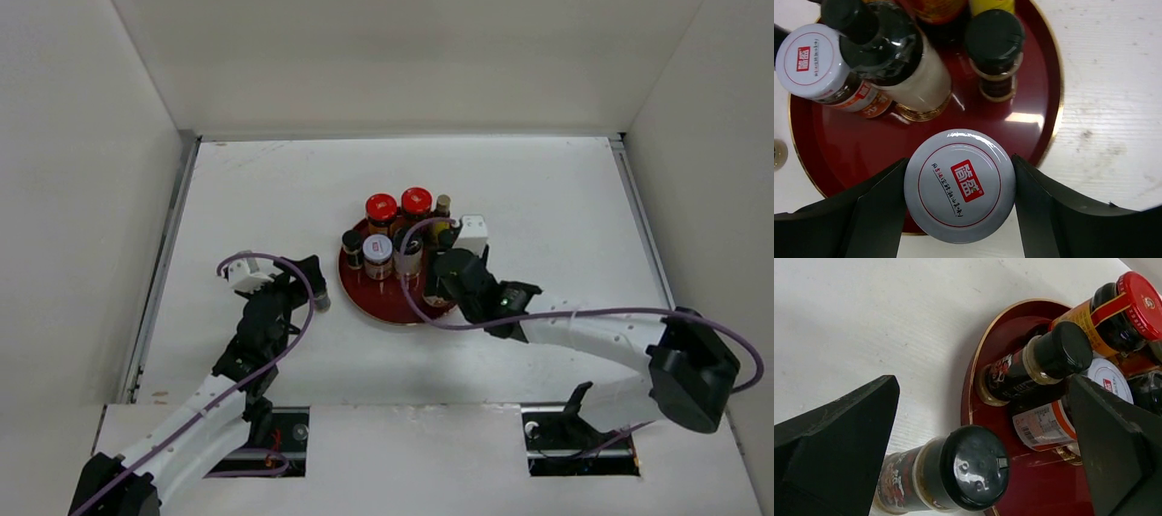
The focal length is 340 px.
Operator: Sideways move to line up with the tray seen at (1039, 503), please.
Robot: Right 4.7 centimetres.
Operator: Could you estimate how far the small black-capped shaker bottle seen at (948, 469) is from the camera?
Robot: 15.6 centimetres.
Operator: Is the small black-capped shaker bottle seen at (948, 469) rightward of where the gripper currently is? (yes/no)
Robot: No.
